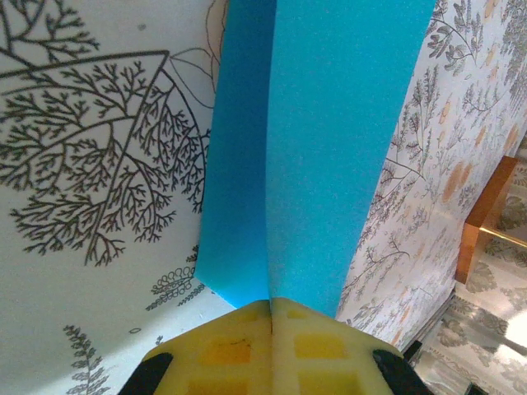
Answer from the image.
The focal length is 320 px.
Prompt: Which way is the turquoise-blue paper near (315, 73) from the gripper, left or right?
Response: Right.

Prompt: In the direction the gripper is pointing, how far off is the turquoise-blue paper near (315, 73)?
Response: 2.2cm.

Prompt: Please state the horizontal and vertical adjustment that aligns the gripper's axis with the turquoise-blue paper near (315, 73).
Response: Right: 1.1cm, up: 6.4cm.

